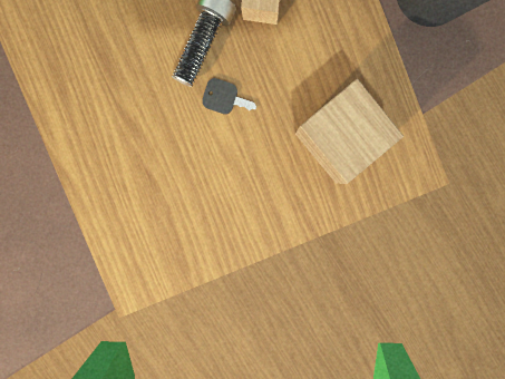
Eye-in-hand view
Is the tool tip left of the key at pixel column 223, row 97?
no
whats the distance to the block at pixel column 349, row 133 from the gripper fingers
241 mm
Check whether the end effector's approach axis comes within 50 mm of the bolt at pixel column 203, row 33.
no
